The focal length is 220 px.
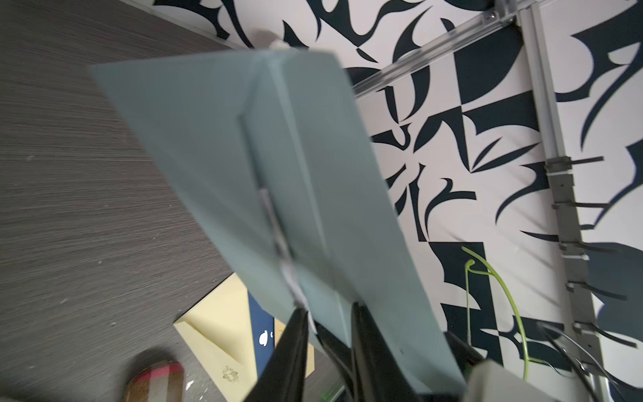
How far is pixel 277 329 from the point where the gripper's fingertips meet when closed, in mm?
375

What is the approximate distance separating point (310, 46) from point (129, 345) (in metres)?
0.590

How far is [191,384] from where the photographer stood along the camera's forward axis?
0.317 meters

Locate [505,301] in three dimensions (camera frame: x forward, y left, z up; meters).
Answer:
(0.544, -0.431, -0.246)

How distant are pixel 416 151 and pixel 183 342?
2.147 feet

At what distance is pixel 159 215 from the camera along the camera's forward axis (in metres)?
0.315

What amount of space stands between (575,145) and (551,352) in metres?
0.420

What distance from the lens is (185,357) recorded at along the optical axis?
12.41 inches

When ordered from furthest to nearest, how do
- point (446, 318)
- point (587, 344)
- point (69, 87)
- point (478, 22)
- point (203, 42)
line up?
point (446, 318), point (478, 22), point (587, 344), point (203, 42), point (69, 87)

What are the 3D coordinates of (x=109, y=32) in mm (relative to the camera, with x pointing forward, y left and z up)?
(303, 296, 203)

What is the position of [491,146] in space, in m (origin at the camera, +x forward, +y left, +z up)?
(0.541, -0.394, 0.106)

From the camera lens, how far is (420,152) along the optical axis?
65.1cm

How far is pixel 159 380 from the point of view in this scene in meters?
0.268

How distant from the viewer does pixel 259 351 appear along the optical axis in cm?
39.0

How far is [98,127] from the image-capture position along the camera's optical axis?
0.924ft

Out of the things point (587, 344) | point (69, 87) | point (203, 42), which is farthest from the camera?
point (587, 344)

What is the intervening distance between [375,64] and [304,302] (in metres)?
0.676

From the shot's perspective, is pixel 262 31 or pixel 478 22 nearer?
pixel 262 31

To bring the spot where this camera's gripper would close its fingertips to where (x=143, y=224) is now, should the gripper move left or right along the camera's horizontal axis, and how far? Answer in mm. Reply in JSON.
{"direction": "left", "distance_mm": 247}

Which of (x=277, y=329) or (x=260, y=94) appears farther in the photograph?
(x=277, y=329)

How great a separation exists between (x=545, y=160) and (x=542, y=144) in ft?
0.121

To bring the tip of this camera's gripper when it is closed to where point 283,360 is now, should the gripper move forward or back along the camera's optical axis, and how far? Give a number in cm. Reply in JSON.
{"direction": "back", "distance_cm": 3.0}

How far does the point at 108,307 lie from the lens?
26.7cm

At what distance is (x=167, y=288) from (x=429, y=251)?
622mm

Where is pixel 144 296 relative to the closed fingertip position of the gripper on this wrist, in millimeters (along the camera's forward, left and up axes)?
(196, 239, -76)

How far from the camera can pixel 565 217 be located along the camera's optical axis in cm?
44.7

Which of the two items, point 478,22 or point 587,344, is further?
point 478,22
